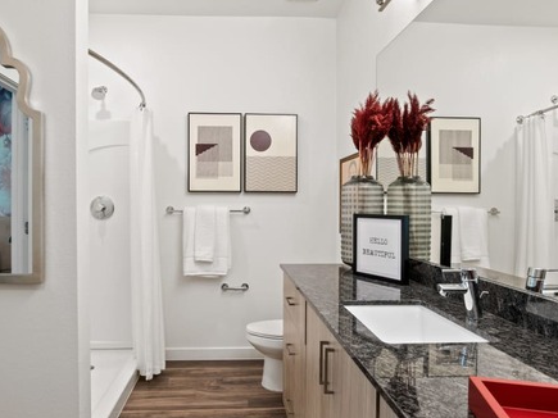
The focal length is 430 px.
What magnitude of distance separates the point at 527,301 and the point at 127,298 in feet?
8.74

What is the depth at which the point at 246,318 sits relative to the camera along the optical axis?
3278mm

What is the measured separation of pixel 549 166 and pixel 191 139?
246cm

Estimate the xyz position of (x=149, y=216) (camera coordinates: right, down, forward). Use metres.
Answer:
(-0.85, 0.05, 2.73)

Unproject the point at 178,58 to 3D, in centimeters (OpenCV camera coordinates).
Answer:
(-76, -114, 317)

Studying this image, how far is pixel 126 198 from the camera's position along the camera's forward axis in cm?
313

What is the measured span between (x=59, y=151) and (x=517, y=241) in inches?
59.6

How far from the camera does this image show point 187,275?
10.2 feet

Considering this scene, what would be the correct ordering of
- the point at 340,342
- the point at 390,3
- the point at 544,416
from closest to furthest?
the point at 544,416, the point at 340,342, the point at 390,3

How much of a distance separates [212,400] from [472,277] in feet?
6.09

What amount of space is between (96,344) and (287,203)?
1.78 m

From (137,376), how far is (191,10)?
2603 millimetres

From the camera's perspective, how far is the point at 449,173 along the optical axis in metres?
1.73

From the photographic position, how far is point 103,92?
3.06 meters

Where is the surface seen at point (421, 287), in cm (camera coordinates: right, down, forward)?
(57, 32, 175)

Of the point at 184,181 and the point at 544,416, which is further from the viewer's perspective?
the point at 184,181

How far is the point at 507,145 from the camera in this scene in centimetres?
134

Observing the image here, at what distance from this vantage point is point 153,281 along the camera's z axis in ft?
9.04

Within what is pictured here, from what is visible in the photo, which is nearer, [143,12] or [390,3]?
[390,3]

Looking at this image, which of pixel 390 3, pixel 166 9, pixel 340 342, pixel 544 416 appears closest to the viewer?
pixel 544 416

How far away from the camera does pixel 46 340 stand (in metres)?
1.46

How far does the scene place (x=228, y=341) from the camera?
10.7 feet

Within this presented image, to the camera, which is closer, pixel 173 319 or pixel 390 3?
pixel 390 3
